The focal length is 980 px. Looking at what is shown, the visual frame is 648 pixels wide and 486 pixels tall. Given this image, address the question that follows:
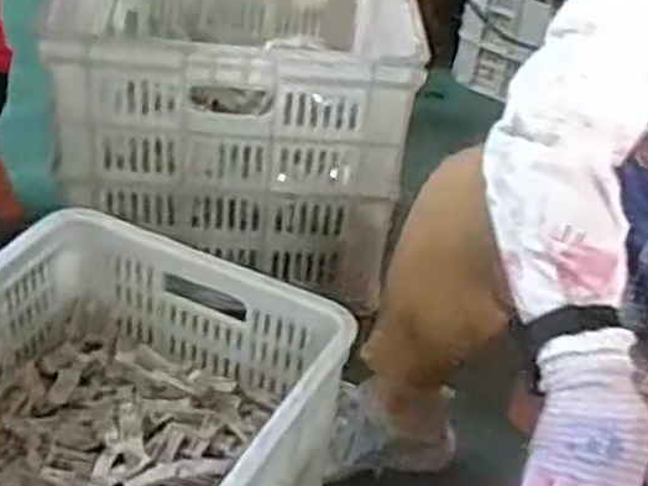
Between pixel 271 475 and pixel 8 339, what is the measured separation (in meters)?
0.308

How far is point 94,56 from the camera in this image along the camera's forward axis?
1227 mm

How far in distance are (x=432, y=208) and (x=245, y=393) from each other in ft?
1.007

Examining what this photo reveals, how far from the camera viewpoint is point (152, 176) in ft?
4.304

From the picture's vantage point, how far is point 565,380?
2.593 feet

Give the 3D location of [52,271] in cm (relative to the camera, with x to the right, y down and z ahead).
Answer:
(-27.8, 3.0, 100.1)

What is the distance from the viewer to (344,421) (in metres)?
1.169

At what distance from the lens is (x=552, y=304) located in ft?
2.651

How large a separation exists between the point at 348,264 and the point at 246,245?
147 mm

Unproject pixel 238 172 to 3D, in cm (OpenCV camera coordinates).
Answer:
(-11.5, -9.1, 133.0)

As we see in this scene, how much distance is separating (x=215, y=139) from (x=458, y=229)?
17.57 inches

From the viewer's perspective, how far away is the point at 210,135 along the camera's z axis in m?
1.299

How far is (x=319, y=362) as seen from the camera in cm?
93.0

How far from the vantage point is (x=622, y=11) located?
0.847 meters

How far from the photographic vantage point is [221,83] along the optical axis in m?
1.266

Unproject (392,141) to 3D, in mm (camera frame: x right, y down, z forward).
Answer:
(89, -129, 1318)
